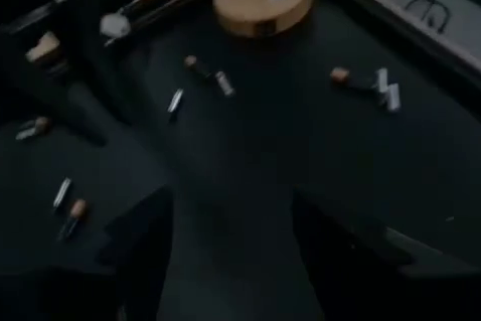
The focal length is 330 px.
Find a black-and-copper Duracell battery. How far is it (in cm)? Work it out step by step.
Position in the image: (78, 210)
Edge pixels: (64, 240), (83, 200)
Span in the image = sqrt((83 - 64)**2 + (240 - 200)**2) = 44 px
True span ~ 5.1 cm
Distance from the camera = focal length * true span / span in the image = 330 * 5.1 / 44 = 38.2 cm
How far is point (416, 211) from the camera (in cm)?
29.6
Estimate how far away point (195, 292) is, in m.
0.317
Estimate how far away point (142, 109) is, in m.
0.458
